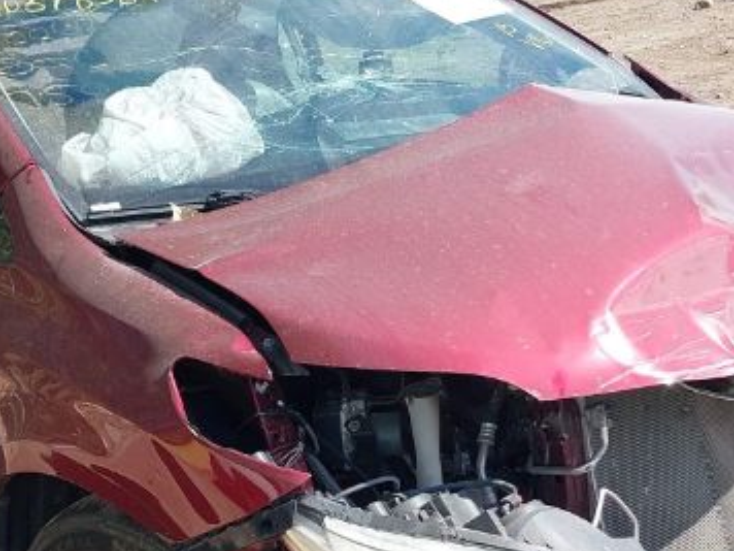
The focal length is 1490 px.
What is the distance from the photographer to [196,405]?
3113 mm

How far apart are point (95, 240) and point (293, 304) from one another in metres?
0.60

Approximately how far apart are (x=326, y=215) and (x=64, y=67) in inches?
35.3

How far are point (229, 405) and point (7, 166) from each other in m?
0.88

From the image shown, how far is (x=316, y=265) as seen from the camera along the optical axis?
3166 millimetres

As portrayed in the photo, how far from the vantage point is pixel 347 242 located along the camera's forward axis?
3.26 m

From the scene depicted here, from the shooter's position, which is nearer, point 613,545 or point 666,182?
point 613,545

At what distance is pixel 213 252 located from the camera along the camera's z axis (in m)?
3.24

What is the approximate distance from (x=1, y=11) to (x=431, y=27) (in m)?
1.28

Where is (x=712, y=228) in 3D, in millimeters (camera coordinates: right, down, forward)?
(784, -105, 3430)

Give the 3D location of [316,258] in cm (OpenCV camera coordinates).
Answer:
(-11, -3, 319)

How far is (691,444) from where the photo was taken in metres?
3.27

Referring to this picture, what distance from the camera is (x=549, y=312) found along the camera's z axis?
3.06 m

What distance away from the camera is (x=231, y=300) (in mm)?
3110

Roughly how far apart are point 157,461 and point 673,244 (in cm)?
123

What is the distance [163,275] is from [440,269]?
598 mm

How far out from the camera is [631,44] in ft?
62.3

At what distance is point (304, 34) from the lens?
4.24m

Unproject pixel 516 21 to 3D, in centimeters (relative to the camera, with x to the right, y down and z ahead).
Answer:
(47, -80, 480)
